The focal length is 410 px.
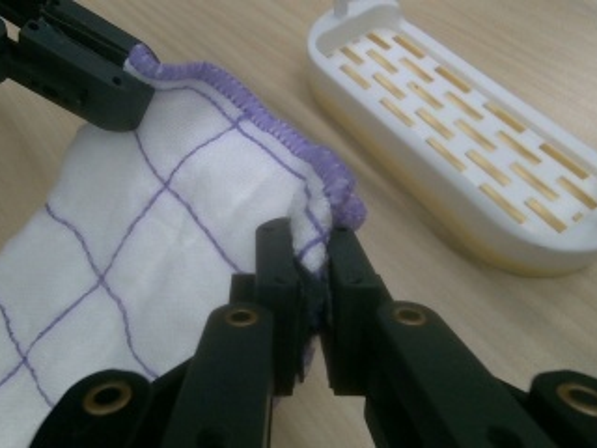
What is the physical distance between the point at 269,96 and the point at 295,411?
160 millimetres

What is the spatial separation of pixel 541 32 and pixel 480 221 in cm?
14.5

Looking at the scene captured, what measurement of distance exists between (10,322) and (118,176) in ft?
0.257

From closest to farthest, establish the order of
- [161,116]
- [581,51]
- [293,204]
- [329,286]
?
[329,286], [293,204], [161,116], [581,51]

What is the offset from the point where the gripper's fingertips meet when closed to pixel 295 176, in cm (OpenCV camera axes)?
(0.0, -2.0, 0.2)

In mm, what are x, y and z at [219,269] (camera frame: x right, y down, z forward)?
(-23, 13, 116)

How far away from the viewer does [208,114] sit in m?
0.133

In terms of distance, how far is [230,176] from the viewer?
125mm

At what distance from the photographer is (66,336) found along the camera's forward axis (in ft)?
0.494

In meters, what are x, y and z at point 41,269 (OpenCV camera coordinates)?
(-0.108, 0.019, 0.161)

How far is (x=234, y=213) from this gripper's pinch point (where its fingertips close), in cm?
2.1

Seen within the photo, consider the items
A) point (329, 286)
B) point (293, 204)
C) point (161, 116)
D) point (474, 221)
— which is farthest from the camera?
point (474, 221)

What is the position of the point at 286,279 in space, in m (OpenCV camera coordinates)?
(-0.002, 0.010, 0.077)

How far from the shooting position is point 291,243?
9.2 centimetres

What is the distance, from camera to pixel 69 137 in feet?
0.719

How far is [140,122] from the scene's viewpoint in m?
0.138

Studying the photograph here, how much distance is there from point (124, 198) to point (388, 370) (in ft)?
0.390

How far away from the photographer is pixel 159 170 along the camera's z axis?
0.451ft

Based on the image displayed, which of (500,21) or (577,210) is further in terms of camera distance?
(500,21)

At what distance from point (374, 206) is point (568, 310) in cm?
8.5

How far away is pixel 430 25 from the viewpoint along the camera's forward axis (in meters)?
0.246

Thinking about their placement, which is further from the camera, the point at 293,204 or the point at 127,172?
the point at 127,172

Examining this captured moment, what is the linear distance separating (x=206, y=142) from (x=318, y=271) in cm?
6.7

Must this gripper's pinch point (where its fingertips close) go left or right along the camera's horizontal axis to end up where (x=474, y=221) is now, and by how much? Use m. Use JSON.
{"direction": "right", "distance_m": 0.071}

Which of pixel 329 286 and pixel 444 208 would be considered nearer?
pixel 329 286

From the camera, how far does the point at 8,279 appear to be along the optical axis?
6.44 inches

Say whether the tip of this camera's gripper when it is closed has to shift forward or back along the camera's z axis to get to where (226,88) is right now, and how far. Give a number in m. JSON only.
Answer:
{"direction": "forward", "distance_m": 0.019}
